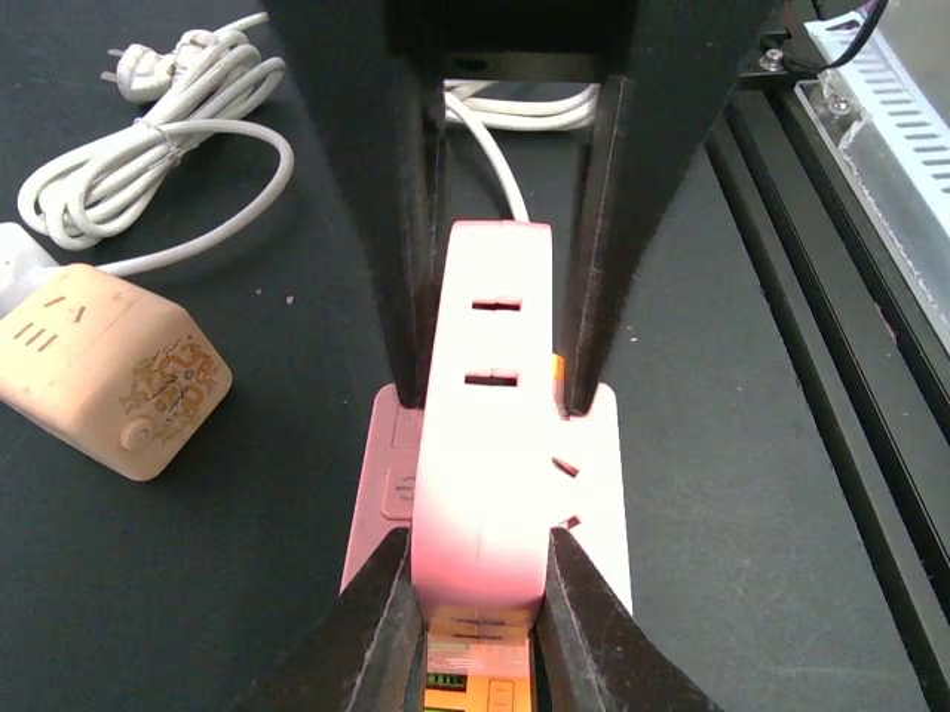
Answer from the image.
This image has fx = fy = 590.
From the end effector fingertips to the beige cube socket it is 16 centimetres.
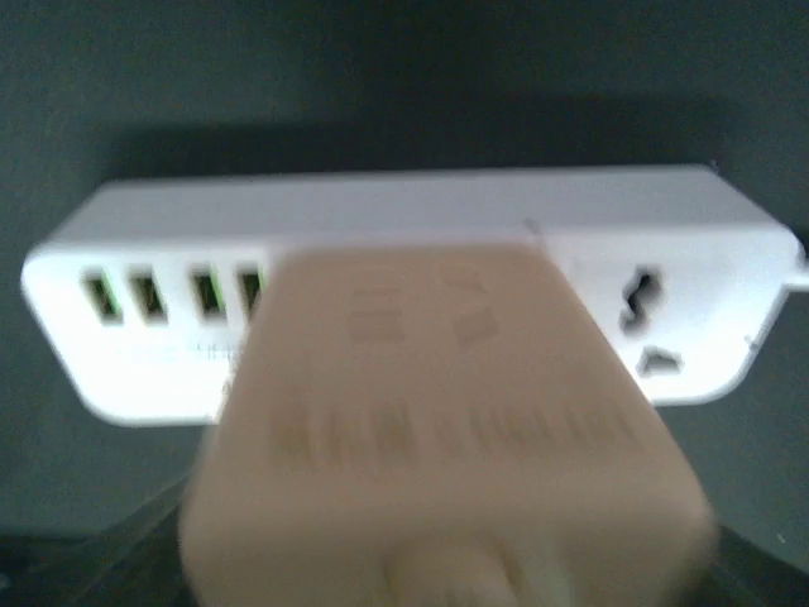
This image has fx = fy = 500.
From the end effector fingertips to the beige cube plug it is 5 centimetres.
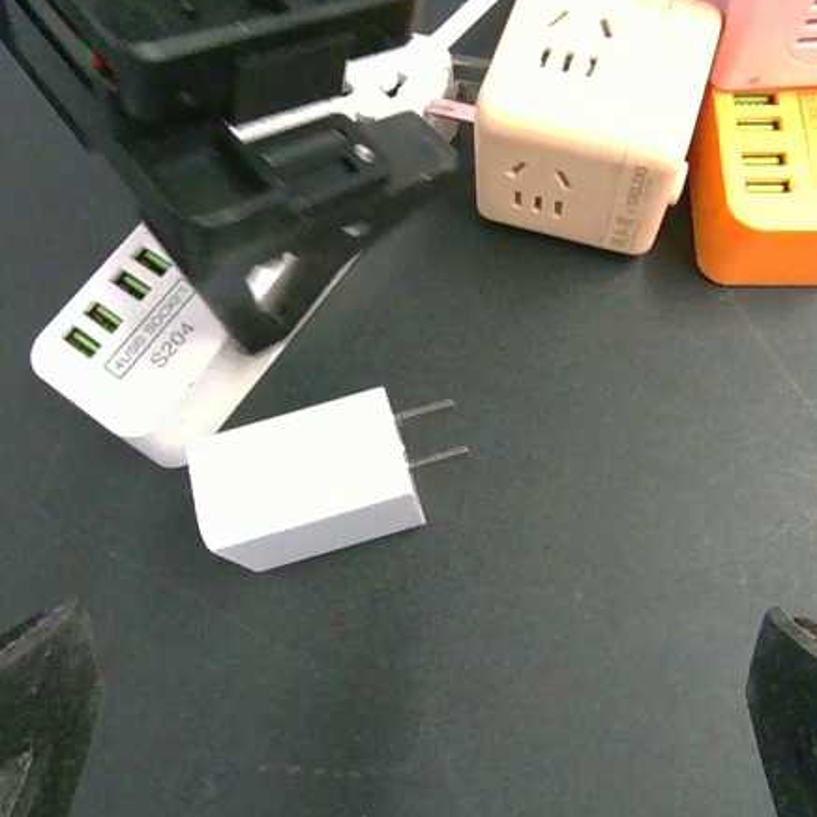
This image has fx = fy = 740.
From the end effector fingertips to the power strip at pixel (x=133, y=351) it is 15 centimetres.
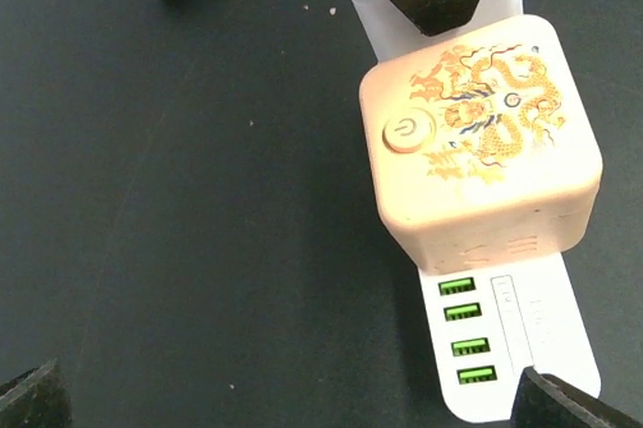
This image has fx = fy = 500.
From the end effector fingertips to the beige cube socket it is 8 centimetres.
